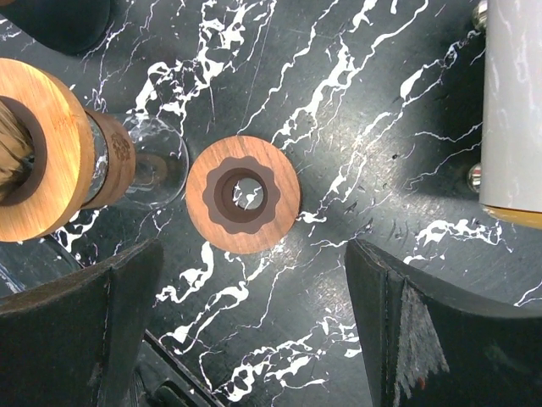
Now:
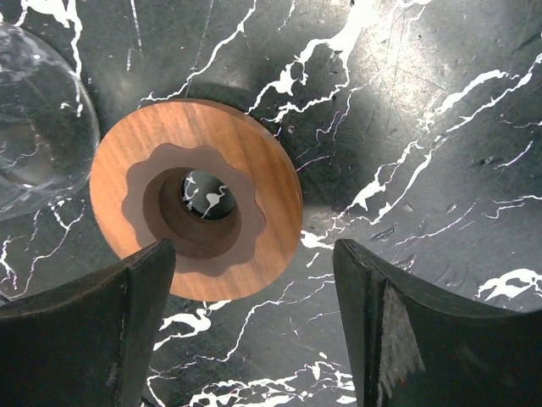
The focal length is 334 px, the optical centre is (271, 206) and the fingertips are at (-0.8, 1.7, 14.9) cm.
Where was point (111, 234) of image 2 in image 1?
[194, 214]
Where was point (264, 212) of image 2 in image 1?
[279, 189]
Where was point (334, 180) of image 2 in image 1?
[317, 177]
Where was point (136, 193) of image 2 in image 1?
[211, 186]
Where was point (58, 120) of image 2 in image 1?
[167, 161]
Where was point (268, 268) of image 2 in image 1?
[283, 223]
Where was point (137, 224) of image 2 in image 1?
[210, 204]
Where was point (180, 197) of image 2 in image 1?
[231, 197]
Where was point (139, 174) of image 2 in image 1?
[213, 175]
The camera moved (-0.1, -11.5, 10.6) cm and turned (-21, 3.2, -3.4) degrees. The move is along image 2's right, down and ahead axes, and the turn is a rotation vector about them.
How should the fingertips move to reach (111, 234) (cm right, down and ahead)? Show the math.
In image 1: (194, 214)
Lens distortion: small
Corrected for the turn = (194, 214) rotated by (21, -3.2, 3.4) degrees = (172, 80)
Parallax in y = 80 − 234 = -154 px
Pixels from centre = 80 − 206 = -126 px
Depth = (focal length × move down − pixels from centre × move ahead) / parallax = (334 × (-11.5) − (-126) × 10.6) / (-154) = (-3841 − (-1335.6)) / (-154) = -2505.4 / (-154) = 16.3 cm
Right of the camera = (x − centre x) × depth / focal length = (111 − 271) × 16.3 / 334 = -7.8 cm
Down from the camera = (y − centre y) × depth / focal length = (234 − 206) × 16.3 / 334 = 1.4 cm
From the fingertips = (right, down, depth) − fingertips = (-7.8, 1.4, 16.3) − (-0.8, 1.7, 14.9) = (-7.0, -0.3, 1.4) cm
If I closed now, would that point be between the fingertips? no
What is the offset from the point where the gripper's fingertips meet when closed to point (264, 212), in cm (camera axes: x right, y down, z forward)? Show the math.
In image 1: (279, 189)
Lens distortion: small
Corrected for the turn = (279, 189) rotated by (21, -3.2, 3.4) degrees = (265, 58)
Parallax in y = 58 − 212 = -154 px
Pixels from centre = 58 − 206 = -148 px
Depth = (focal length × move down − pixels from centre × move ahead) / parallax = (334 × (-11.5) − (-148) × 10.6) / (-154) = (-3841 − (-1568.8)) / (-154) = -2272.2 / (-154) = 14.8 cm
Right of the camera = (x − centre x) × depth / focal length = (264 − 271) × 14.8 / 334 = -0.3 cm
Down from the camera = (y − centre y) × depth / focal length = (212 − 206) × 14.8 / 334 = 0.3 cm
From the fingertips = (right, down, depth) − fingertips = (-0.3, 0.3, 14.8) − (-0.8, 1.7, 14.9) = (0.5, -1.4, -0.1) cm
If I closed now, would that point be between the fingertips? maybe
